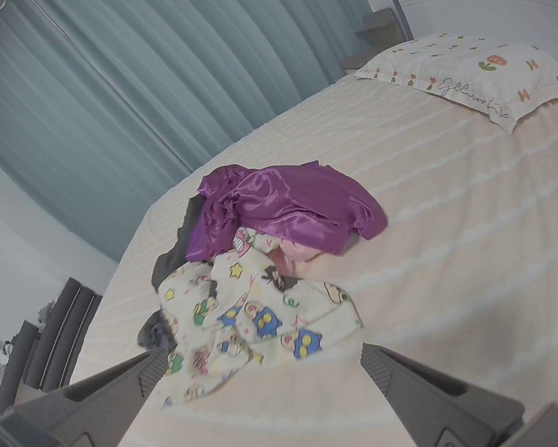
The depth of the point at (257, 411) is 190 mm.
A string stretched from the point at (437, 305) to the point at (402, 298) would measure 40 mm.
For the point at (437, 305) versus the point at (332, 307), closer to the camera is the point at (437, 305).
